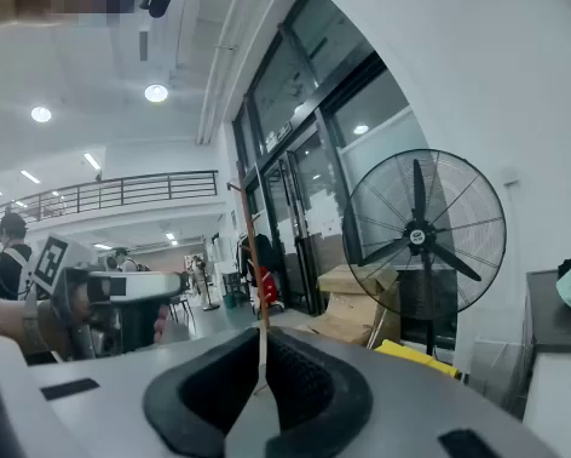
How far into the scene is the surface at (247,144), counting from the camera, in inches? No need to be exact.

approx. 138 inches

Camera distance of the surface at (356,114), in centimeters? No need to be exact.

approx. 167 centimeters

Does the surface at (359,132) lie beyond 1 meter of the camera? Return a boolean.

true

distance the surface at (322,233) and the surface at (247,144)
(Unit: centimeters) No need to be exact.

approx. 251 centimeters

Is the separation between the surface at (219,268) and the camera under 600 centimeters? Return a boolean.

true

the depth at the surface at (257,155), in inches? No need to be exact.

approx. 125 inches

